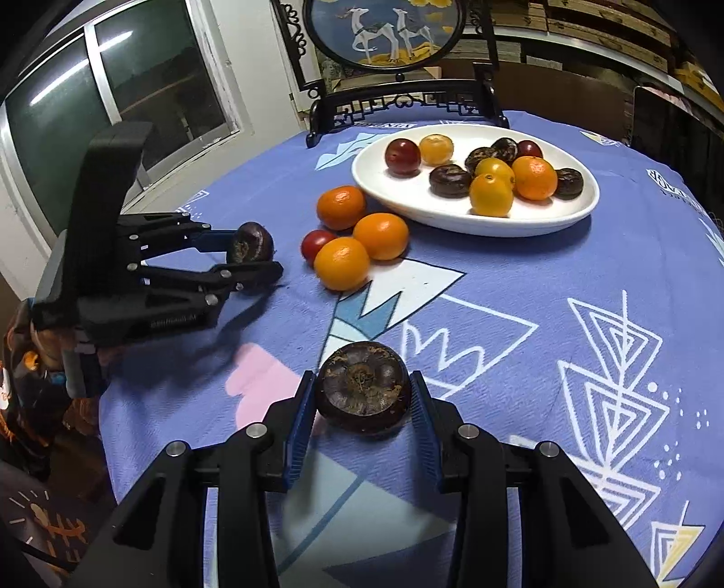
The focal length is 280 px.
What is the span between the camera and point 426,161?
0.916 ft

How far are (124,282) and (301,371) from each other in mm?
115

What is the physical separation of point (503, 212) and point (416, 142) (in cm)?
19.3

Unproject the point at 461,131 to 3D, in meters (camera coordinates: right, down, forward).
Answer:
(0.132, -0.239, 0.306)

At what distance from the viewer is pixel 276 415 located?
85 millimetres

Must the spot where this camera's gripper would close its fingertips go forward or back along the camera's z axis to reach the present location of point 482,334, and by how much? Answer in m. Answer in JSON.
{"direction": "forward", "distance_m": 0.019}

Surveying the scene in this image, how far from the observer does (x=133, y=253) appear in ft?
0.418

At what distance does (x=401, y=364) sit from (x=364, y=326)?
0.195 feet

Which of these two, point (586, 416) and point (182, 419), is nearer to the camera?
point (586, 416)

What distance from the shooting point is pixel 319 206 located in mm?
226

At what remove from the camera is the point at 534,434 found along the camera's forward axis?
105 mm

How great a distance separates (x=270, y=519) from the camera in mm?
99

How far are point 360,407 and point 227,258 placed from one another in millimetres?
157

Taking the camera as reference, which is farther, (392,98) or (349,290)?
(392,98)

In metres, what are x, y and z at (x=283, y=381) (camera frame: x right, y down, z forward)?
(-0.047, 0.042, 0.153)

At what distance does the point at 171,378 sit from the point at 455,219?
23.2 cm

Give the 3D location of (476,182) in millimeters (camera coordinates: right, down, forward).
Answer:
(86, -96, 186)

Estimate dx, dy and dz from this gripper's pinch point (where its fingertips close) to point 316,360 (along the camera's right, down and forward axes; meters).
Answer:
(-0.029, -0.006, 0.030)

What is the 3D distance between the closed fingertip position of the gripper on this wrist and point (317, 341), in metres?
0.051

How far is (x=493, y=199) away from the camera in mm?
180

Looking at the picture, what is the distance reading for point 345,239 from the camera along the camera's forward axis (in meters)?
0.179

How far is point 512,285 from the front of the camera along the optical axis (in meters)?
0.166

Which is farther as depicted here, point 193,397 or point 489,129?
point 489,129

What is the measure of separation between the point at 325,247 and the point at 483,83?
0.511m

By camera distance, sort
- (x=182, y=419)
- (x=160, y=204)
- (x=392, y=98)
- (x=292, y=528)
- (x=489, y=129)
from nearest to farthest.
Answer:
(x=292, y=528), (x=182, y=419), (x=489, y=129), (x=392, y=98), (x=160, y=204)

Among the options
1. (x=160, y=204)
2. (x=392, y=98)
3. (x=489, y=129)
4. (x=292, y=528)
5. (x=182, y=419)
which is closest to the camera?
(x=292, y=528)

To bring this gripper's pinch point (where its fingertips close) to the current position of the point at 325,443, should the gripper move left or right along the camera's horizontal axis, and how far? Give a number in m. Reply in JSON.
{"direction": "left", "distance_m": 0.020}
